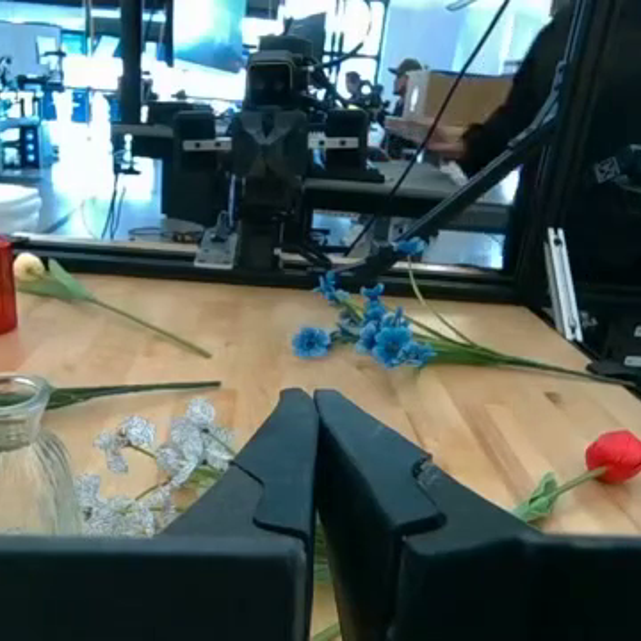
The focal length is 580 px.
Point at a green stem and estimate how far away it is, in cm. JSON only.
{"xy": [97, 301], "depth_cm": 65.2}
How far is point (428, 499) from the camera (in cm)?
6.5
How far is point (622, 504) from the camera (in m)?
0.385
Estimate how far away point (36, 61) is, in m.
4.208
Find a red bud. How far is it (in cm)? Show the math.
Pixel: (618, 453)
Opposite edges: (604, 469), (636, 436)
Apparent span = √((636 − 604)² + (469 − 436)²) = 46 px
Real span ≈ 3.3 cm
Depth = focal length × real span ÷ apparent span = 580 × 3.3 ÷ 46 = 41.6 cm
